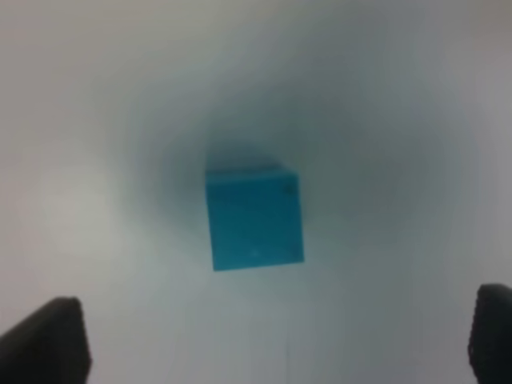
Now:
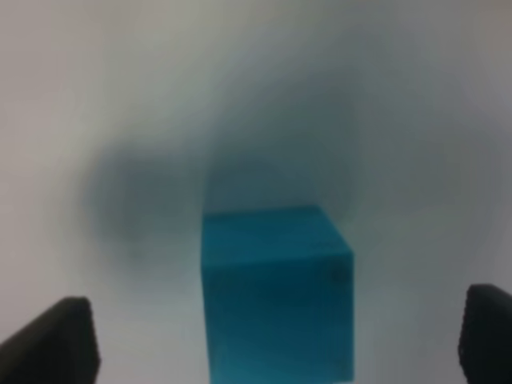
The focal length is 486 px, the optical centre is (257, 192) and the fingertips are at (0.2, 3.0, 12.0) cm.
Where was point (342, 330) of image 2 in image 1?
[293, 226]
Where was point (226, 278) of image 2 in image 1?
[221, 191]
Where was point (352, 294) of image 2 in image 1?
[298, 203]
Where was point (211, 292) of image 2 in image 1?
[212, 200]
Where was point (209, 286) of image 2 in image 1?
[211, 196]
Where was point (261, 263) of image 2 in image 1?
[242, 182]
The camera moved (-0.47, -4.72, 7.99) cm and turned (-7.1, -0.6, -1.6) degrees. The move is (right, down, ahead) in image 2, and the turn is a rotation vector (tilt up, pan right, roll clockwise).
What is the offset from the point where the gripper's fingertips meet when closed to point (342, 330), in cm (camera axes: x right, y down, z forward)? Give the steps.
In image 1: (293, 226)
Lens distortion: small
Corrected for the turn = (293, 226) rotated by (7.1, 0.6, 1.6) degrees = (298, 167)
Parallax in y = 167 - 330 = -163 px
Pixels from centre = 167 - 192 = -25 px
Depth = (focal length × move down - pixels from centre × move ahead) / parallax = (486 × (-4.72) - (-25) × 7.99) / (-163) = (-2293.92 - (-199.75)) / (-163) = -2094.17 / (-163) = 12.8 cm
Right of the camera = (x - centre x) × depth / focal length = (342 - 257) × 12.8 / 486 = 2.2 cm
Down from the camera = (y - centre y) × depth / focal length = (330 - 192) × 12.8 / 486 = 3.6 cm
Offset = (right, down, depth) - fingertips = (2.2, 3.6, 12.8) - (0.2, 3.0, 12.0) = (2.0, 0.6, 0.8) cm
Would the fingertips close on that exact spot? maybe
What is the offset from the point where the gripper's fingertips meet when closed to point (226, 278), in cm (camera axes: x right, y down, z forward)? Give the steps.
In image 1: (221, 191)
Lens distortion: small
Corrected for the turn = (221, 191) rotated by (7.1, 0.6, 1.6) degrees = (227, 130)
Parallax in y = 130 - 278 = -148 px
Pixels from centre = 130 - 192 = -62 px
Depth = (focal length × move down - pixels from centre × move ahead) / parallax = (486 × (-4.72) - (-62) × 7.99) / (-148) = (-2293.92 - (-495.38)) / (-148) = -1798.54 / (-148) = 12.2 cm
Right of the camera = (x - centre x) × depth / focal length = (226 - 257) × 12.2 / 486 = -0.8 cm
Down from the camera = (y - centre y) × depth / focal length = (278 - 192) × 12.2 / 486 = 2.2 cm
Offset = (right, down, depth) - fingertips = (-0.8, 2.2, 12.2) - (0.2, 3.0, 12.0) = (-1.0, -0.8, 0.2) cm
Would the fingertips close on that exact spot? maybe
